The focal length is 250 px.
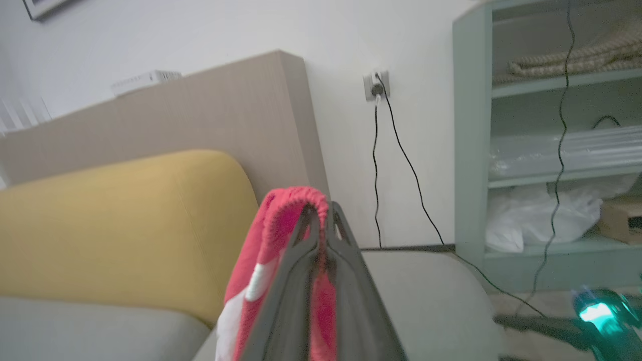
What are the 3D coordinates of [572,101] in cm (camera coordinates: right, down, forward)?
(84.8, -30.3, 78.1)

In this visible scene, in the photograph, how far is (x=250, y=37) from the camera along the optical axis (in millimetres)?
912

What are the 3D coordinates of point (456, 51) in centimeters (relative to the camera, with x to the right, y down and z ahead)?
(44.8, -46.1, 79.2)

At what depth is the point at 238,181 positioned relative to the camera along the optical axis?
732 mm

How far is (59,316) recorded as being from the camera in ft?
1.997

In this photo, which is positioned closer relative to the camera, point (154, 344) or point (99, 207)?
point (154, 344)

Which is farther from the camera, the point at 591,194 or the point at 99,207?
the point at 591,194

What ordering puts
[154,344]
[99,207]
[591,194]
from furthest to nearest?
[591,194], [99,207], [154,344]

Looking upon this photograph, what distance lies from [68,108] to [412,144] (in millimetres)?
1657

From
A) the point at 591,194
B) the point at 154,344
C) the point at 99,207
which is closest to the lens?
the point at 154,344

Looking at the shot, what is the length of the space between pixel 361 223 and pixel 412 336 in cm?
74.3

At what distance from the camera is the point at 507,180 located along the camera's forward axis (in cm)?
76.5

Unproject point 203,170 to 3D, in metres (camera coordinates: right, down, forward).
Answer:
(-0.300, -0.054, 0.623)

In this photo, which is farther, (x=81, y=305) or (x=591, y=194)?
(x=591, y=194)

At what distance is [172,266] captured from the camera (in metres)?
0.599

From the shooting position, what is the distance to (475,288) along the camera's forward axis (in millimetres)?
469

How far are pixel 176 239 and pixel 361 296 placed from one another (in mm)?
624

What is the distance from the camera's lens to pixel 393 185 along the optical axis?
3.364 feet

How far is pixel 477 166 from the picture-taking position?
0.782 metres

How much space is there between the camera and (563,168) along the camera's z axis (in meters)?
0.741

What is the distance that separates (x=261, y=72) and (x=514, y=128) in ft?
2.874

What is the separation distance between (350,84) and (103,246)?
3.044ft

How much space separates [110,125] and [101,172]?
277 millimetres
